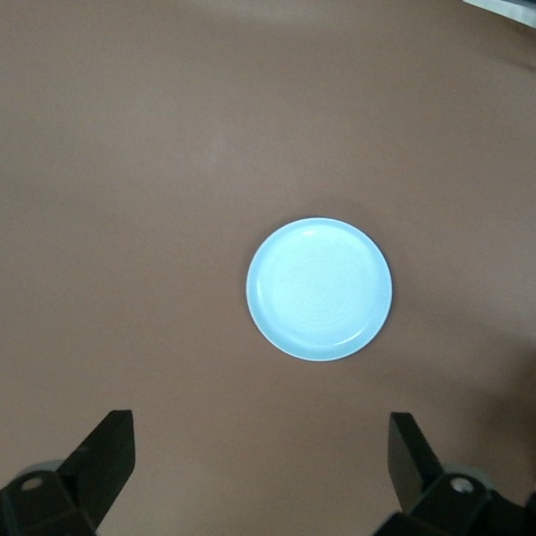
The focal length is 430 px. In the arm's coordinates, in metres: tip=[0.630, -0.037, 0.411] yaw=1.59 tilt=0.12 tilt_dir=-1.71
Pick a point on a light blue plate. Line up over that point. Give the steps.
Light blue plate: at (318, 290)
Spot straight below the gripper: (316, 298)
Gap right in the picture: about 0.003 m
Gap up in the picture: about 0.010 m
Picture right, in the arm's axes = (cos(yaw), sin(yaw)) = (cos(1.59), sin(1.59)) = (-0.019, 1.000)
Picture up, in the arm's axes = (-sin(yaw), cos(yaw)) = (-1.000, -0.019)
Move = gap right * picture right + gap up * picture up = 0.003 * (-0.019, 1.000) + 0.010 * (-1.000, -0.019) = (-0.010, 0.003) m
New position = tip + move = (0.630, -0.037) + (-0.010, 0.003) = (0.620, -0.034) m
Distance to move = sqrt((-0.010)^2 + 0.003^2) = 0.010 m
Lined up to begin with (within 0.02 m)? 0.010 < 0.02, so yes
